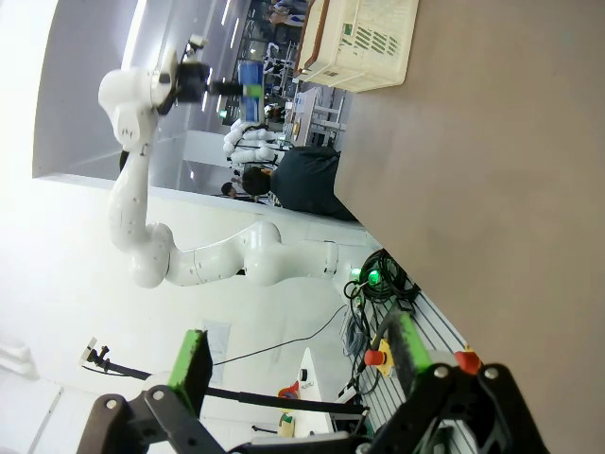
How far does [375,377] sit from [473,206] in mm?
621

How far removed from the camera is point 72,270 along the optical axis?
1.783 metres

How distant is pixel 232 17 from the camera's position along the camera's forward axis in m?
5.303

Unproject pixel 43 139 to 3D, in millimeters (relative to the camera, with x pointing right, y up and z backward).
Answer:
(-1613, 584, -1638)

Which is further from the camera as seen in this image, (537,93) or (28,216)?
(28,216)

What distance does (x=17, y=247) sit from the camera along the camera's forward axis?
66.04 inches

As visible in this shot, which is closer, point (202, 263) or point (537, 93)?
point (537, 93)

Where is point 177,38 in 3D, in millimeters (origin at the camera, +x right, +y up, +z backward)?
(-1530, 2386, -3513)

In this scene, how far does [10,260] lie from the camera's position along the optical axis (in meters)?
1.690

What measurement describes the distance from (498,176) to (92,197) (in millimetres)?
1941

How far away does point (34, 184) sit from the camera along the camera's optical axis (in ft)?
5.223

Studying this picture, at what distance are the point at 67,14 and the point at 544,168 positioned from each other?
2428 millimetres

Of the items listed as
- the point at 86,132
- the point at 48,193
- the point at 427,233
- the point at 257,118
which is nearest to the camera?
the point at 427,233

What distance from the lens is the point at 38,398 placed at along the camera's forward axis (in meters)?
1.840

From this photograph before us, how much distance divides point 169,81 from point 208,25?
505.2 centimetres

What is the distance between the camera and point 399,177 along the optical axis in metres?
0.654

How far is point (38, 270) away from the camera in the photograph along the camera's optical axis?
1.748m

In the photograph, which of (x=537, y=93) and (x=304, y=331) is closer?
(x=537, y=93)

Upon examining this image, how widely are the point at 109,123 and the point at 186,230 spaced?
1615mm

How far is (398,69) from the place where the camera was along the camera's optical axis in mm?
660

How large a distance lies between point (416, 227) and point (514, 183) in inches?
9.21

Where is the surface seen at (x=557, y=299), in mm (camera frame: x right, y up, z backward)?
(247, -64, -260)

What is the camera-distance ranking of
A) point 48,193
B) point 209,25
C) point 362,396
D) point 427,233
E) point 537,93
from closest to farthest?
point 537,93 < point 427,233 < point 362,396 < point 48,193 < point 209,25
